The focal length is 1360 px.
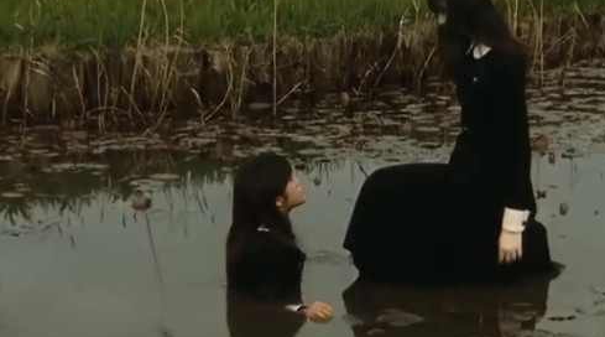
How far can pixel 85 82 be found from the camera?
31.0ft

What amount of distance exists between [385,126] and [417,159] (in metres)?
1.08

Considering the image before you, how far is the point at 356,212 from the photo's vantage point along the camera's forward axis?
6.09 m

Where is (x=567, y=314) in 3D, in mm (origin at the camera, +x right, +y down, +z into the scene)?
(1085, 596, 5566)

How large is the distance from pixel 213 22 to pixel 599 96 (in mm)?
3118

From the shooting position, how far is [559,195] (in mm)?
7515

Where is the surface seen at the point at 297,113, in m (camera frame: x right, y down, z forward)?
(-0.04, -0.40, 9.98)

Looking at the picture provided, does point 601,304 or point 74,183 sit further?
point 74,183

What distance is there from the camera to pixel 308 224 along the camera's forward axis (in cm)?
696

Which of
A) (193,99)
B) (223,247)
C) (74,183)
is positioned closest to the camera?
(223,247)

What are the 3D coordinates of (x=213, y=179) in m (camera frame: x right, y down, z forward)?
(-0.53, 0.06, 8.07)

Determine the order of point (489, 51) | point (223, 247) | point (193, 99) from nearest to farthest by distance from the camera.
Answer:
1. point (489, 51)
2. point (223, 247)
3. point (193, 99)

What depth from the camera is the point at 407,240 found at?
5.96 m

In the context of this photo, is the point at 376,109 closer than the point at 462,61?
No

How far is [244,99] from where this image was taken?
10.0 meters

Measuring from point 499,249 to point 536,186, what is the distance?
2.05 metres

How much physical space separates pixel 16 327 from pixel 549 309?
2.17 m

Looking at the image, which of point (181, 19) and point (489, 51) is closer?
point (489, 51)

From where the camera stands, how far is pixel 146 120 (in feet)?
31.2

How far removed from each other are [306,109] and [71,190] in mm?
2735

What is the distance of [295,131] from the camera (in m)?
9.37

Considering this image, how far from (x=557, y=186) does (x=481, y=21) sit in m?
2.45

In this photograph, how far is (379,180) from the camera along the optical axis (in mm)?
6056
